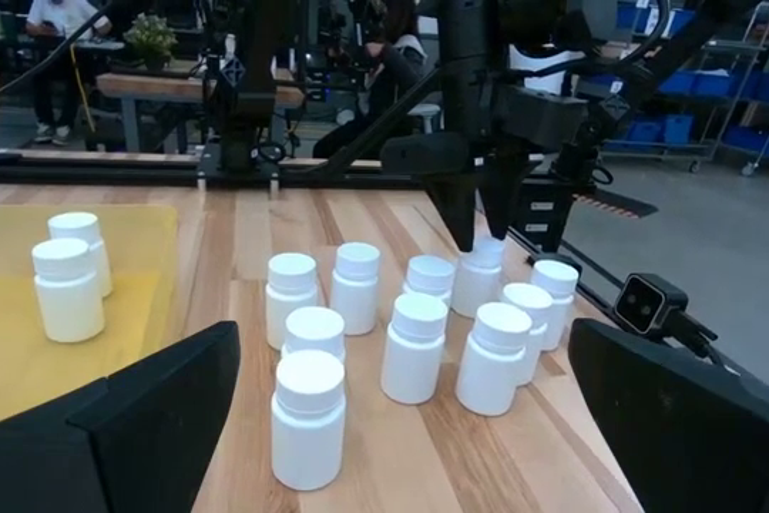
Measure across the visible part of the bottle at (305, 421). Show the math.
Real size ≈ 3.7 cm
Endpoints: (272, 421), (343, 421)
Size in the image = 343 − 272 = 71 px
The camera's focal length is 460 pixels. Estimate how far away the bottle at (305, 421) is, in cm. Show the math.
Distance = focal length × real size ÷ size in the image = 460 × 3.7 ÷ 71 = 24.0 cm
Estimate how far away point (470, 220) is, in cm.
38.6
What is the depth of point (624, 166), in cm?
450.9
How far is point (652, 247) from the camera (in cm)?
270.2
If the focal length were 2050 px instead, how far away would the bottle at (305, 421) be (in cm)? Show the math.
Distance = focal length × real size ÷ size in the image = 2050 × 3.7 ÷ 71 = 106.8 cm
